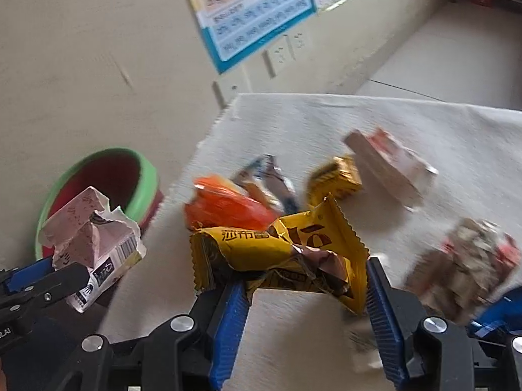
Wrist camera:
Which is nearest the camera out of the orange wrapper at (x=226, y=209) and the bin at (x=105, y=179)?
the orange wrapper
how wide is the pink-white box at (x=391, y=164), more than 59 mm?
nope
